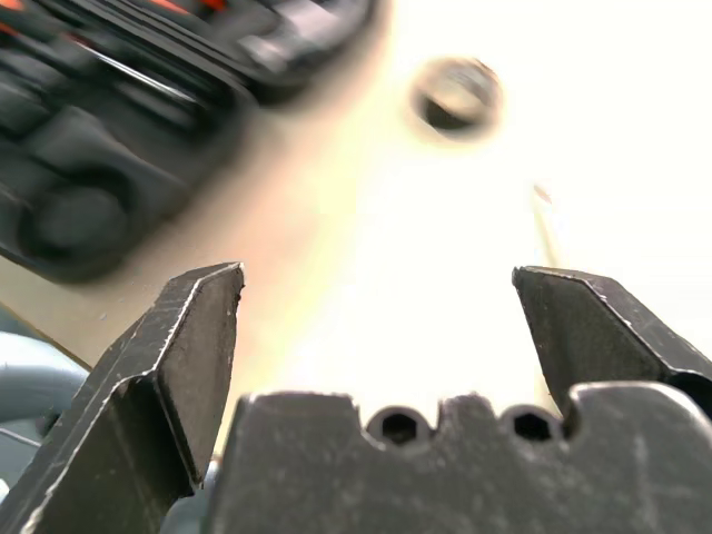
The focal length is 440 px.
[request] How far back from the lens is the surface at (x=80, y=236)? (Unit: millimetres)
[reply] approximately 197 mm
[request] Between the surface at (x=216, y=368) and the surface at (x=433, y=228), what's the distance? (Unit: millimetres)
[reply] approximately 171 mm
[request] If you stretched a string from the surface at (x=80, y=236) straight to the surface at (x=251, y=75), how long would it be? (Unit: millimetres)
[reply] approximately 125 mm
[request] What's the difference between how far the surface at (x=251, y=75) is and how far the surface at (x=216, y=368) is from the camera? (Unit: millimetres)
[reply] approximately 166 mm
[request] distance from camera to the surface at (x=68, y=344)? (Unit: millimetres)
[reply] approximately 193 mm
